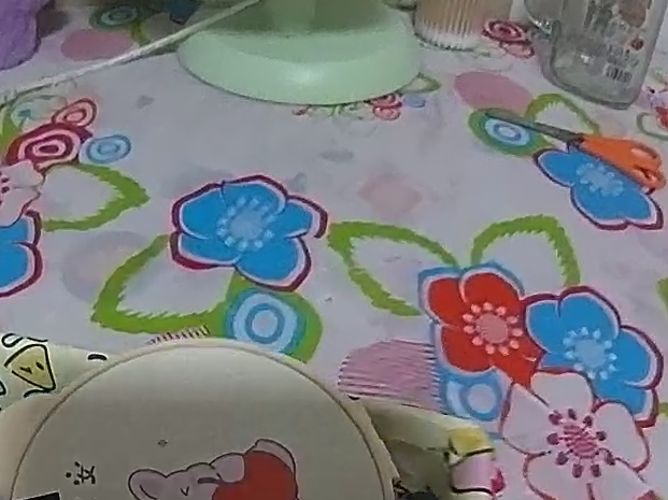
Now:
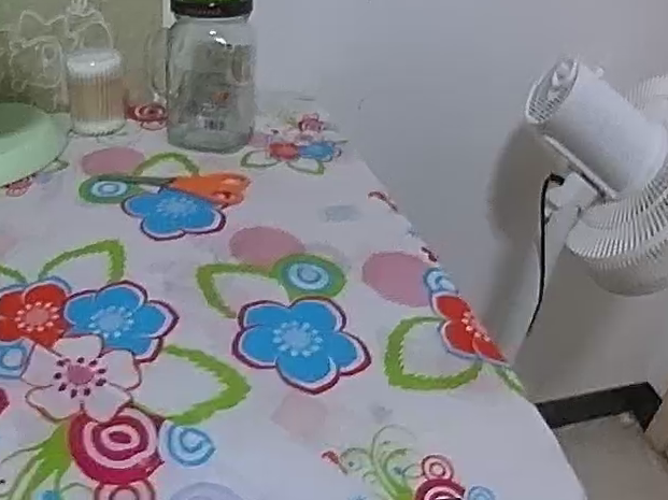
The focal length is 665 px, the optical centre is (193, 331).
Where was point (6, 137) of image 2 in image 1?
[357, 33]
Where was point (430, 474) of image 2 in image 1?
out of view
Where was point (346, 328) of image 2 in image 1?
out of view
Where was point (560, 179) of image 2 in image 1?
out of view
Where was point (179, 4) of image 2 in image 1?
out of view
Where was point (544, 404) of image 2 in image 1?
out of view
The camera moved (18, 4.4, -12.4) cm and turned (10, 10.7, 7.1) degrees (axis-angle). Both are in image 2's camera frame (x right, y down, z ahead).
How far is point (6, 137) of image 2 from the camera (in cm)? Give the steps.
Same point in image 1: (357, 33)
Lens distortion: too large to triangulate
Estimated depth ≈ 57.7 cm
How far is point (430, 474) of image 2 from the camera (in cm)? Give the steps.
Same point in image 1: out of view, so can't triangulate
Estimated depth ≈ 31.3 cm
